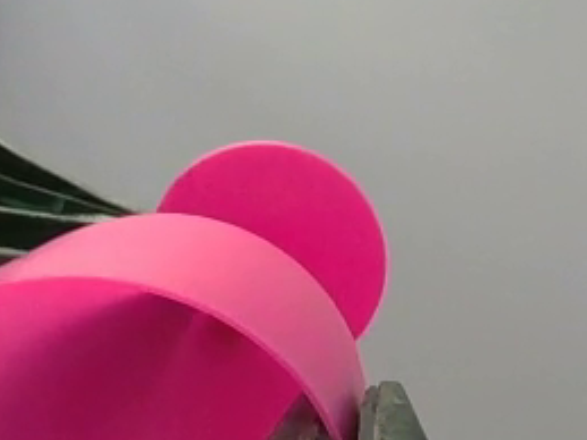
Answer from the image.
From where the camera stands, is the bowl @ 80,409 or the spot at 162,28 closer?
the bowl @ 80,409
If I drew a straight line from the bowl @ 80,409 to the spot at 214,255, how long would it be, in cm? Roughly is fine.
roughly 5cm
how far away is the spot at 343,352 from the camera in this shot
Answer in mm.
roughly 143mm
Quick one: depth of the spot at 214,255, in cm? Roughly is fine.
roughly 13cm
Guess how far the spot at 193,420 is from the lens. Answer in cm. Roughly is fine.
roughly 17cm
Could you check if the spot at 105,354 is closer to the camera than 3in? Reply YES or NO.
NO
